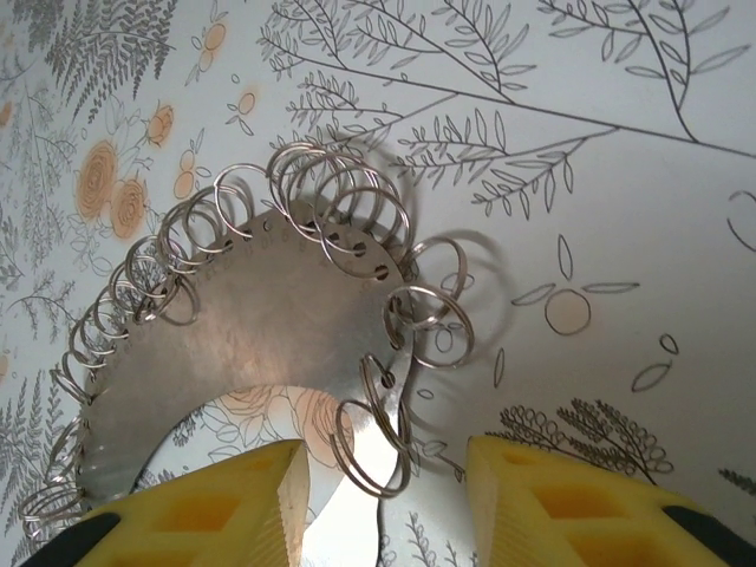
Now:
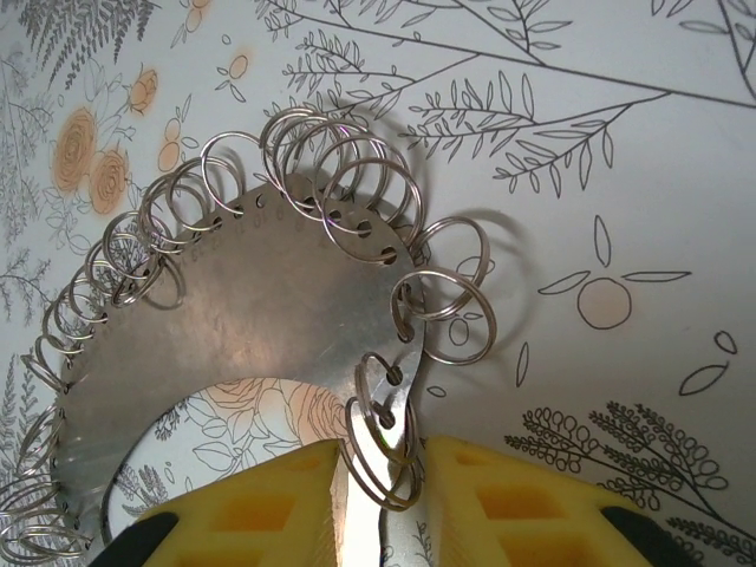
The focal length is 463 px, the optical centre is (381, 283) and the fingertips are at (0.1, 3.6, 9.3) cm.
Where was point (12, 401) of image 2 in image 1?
[38, 413]
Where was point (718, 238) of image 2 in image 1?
[661, 253]
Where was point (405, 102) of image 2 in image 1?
[395, 135]
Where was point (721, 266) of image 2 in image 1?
[663, 278]
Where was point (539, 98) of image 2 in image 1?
[509, 132]
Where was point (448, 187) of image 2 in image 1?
[433, 211]
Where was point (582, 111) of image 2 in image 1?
[546, 144]
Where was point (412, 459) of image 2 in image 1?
[404, 455]
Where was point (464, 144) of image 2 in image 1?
[446, 173]
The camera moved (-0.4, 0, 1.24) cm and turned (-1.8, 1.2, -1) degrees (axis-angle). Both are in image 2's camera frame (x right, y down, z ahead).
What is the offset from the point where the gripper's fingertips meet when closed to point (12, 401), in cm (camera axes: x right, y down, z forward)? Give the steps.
Same point in image 1: (38, 413)
Lens distortion: small
Corrected for the turn = (38, 413) rotated by (1.8, -1.2, 1) degrees = (24, 393)
Disparity in x = 24 − 12 = 12 px
Pixels from centre = 24 − 381 = -357 px
Depth = (focal length × move right − pixels from centre × move ahead) / disparity = (463 × (-0.4) − (-357) × 1.24) / 12 = (-185.2 − (-442.68)) / 12 = 257.48 / 12 = 21.5 cm
Right of the camera ≈ -17.4 cm
Down from the camera ≈ 5.6 cm
From the fingertips = (right, down, depth) − fingertips = (-17.4, 5.6, 21.5) − (0.1, 3.6, 9.3) = (-17.5, 2.0, 12.2) cm
Between the fingers? no
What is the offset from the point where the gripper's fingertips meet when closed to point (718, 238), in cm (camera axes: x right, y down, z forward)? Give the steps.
Same point in image 1: (661, 253)
Lens distortion: small
Corrected for the turn = (661, 253) rotated by (1.8, -1.2, 1) degrees = (649, 244)
Disparity in x = 649 − 718 = -69 px
Pixels from centre = 649 − 381 = 268 px
Depth = (focal length × move right − pixels from centre × move ahead) / disparity = (463 × (-0.4) − 268 × 1.24) / (-69) = (-185.2 − 332.32) / (-69) = -517.52 / (-69) = 7.5 cm
Right of the camera = (x − centre x) × depth / focal length = (718 − 381) × 7.5 / 463 = 5.5 cm
Down from the camera = (y − centre y) × depth / focal length = (238 − 283) × 7.5 / 463 = -0.7 cm
From the fingertips = (right, down, depth) − fingertips = (5.5, -0.7, 7.5) − (0.1, 3.6, 9.3) = (5.4, -4.3, -1.8) cm
Between the fingers? no
